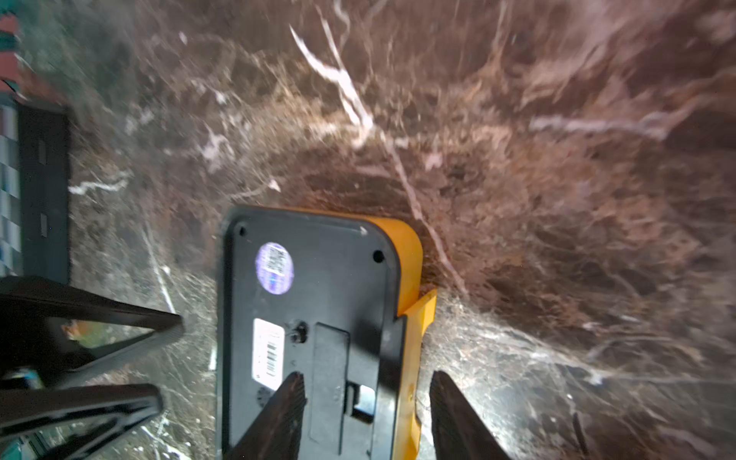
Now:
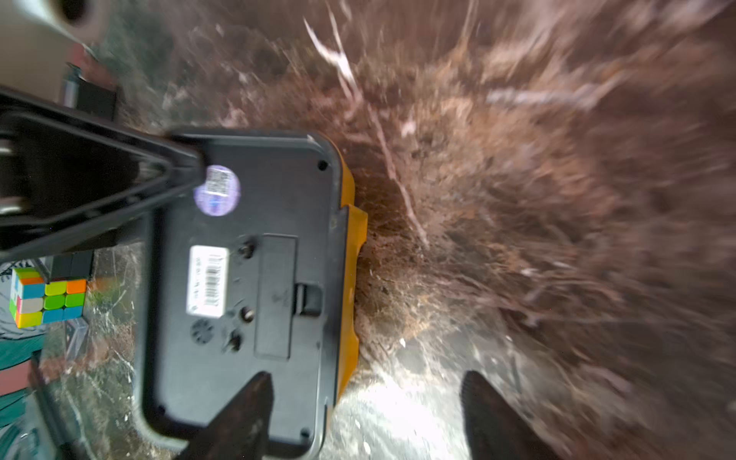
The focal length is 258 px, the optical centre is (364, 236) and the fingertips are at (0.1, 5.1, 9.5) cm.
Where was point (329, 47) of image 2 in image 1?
[326, 62]
